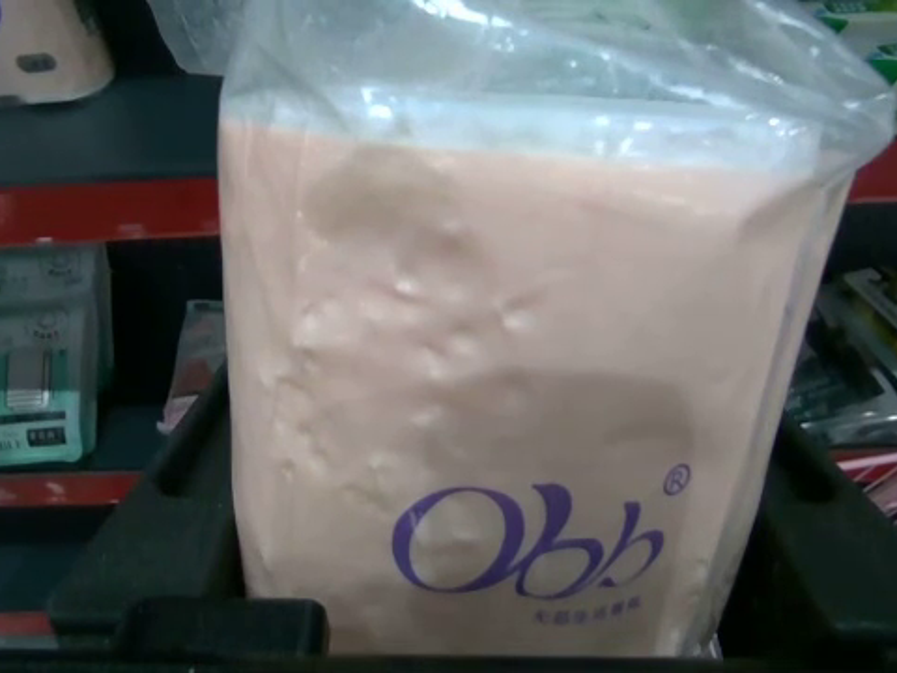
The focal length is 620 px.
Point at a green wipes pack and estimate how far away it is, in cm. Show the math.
Position in the image: (15, 389)
Edge pixels: (12, 465), (18, 299)
Span in the image = √((18 − 12)² + (465 − 299)²) = 166 px
True span ≈ 20.7 cm
Distance from the camera = focal length × true span ÷ span in the image = 620 × 20.7 ÷ 166 = 77.3 cm
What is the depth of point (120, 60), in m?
0.509
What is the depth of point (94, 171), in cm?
42.8
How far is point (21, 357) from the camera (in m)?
0.755
